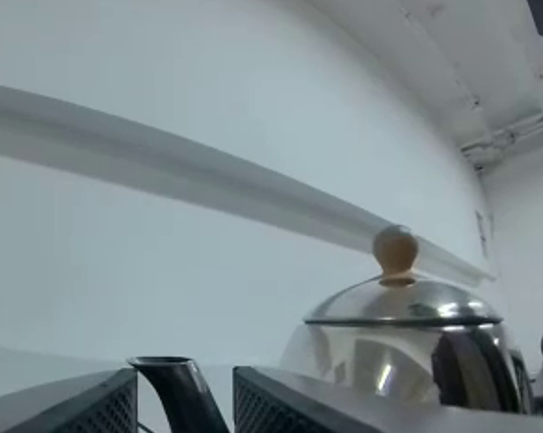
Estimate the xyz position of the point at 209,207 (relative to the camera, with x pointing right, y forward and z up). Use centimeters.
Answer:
(-22.5, 101.2, 3.6)

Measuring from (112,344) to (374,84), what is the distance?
230.3 cm

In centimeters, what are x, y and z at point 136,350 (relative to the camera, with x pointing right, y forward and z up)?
(-38.7, 71.7, -40.8)

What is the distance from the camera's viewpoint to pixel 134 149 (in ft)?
2.820

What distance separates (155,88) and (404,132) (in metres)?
1.936

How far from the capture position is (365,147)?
162.9 centimetres

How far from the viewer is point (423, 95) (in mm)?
2740

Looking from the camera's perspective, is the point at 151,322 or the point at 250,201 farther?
the point at 250,201

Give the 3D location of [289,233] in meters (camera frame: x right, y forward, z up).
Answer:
(0.078, 1.247, -0.072)

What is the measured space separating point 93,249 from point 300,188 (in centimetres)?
83.6

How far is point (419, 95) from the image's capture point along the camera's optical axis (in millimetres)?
2740

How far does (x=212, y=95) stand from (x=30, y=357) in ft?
3.371

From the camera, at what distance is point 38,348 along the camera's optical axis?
20.92 inches

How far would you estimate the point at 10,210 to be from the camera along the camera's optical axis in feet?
1.854

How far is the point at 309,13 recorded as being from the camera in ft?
5.852

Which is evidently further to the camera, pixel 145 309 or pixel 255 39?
pixel 255 39

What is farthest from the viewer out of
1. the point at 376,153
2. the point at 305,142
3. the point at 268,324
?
the point at 376,153

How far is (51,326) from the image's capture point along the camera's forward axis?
57.1 centimetres

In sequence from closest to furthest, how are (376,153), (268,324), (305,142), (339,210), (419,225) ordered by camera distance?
(268,324)
(305,142)
(339,210)
(376,153)
(419,225)

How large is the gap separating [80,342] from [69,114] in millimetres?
684

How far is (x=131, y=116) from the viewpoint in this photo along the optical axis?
0.743m

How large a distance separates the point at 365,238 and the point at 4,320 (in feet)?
5.527

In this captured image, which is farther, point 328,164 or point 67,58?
point 328,164
